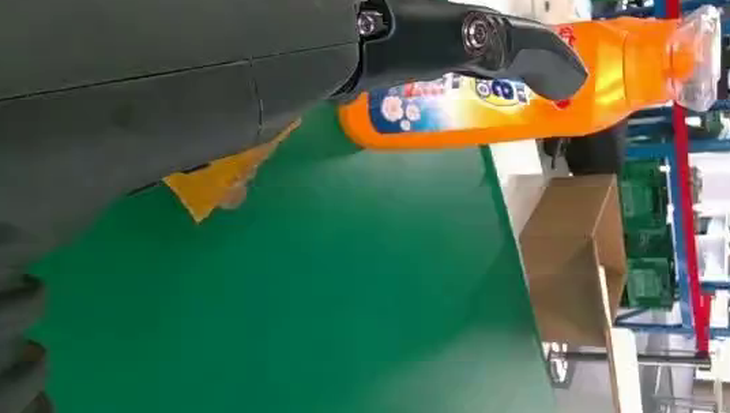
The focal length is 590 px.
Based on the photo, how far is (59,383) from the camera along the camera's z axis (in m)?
0.286

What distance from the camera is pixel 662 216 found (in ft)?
8.342

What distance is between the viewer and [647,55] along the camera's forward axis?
38.7cm

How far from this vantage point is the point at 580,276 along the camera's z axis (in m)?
0.841

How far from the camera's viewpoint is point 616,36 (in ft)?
1.292

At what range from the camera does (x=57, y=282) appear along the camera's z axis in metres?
0.292

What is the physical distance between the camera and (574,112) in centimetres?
40.1
